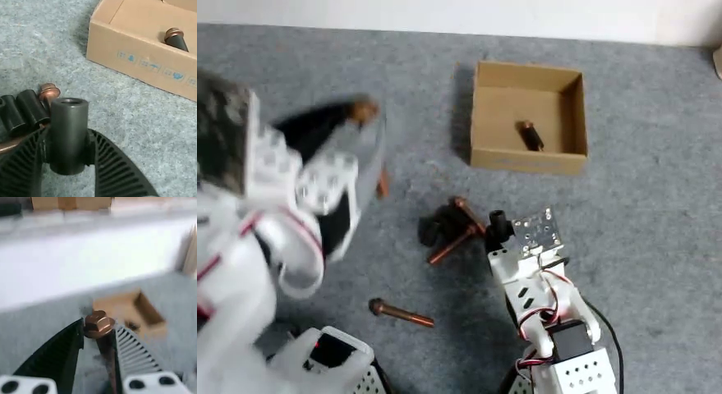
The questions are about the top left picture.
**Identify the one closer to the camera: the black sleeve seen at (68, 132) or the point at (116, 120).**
The black sleeve seen at (68, 132) is nearer.

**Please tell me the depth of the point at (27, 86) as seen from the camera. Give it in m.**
It's roughly 0.214 metres from the lens.

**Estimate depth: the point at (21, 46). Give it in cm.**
Looks like 24.1 centimetres.

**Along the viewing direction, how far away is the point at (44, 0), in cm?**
The camera is 29.0 centimetres from the point at (44, 0).

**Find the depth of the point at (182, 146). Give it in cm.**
Maybe 20.1 centimetres.

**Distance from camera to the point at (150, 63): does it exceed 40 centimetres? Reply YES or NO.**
NO

